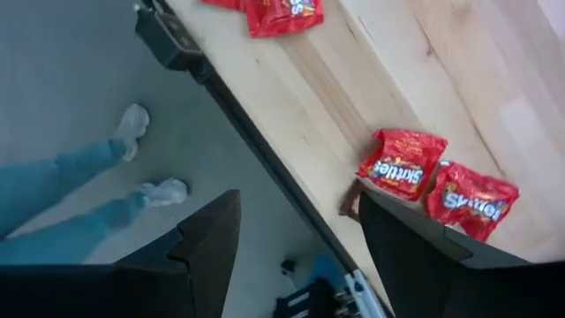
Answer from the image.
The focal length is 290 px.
1. wrist camera vertical offset from the gripper's centerline to the red packet at (x=277, y=17)
(Unit: meters)
0.085 meters up.
2. The red pack at (x=399, y=167) within 0.3 meters of the fingers' ends?
Yes.
3. Determine the axial distance between the fingertips and the red packet at (x=277, y=17). (Unit: meters)
0.204 meters.
